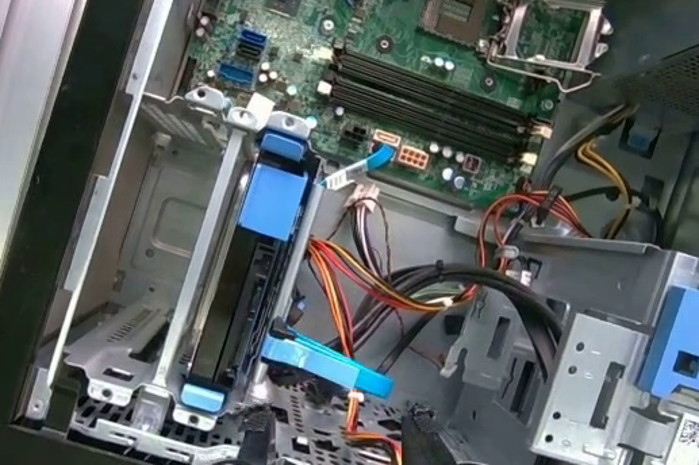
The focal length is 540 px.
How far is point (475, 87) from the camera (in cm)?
36.5
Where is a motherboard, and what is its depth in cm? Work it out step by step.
Pixel: (423, 27)
Edges: (189, 54), (600, 54)
Apparent size = 600 - 189 = 411 px
Actual size ~ 26.6 cm
Distance = focal length * actual size / apparent size = 540 * 26.6 / 411 = 34.9 cm
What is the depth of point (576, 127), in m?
0.380
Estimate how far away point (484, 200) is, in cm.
36.8
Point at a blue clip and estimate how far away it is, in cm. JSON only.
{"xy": [303, 354], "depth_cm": 19.4}
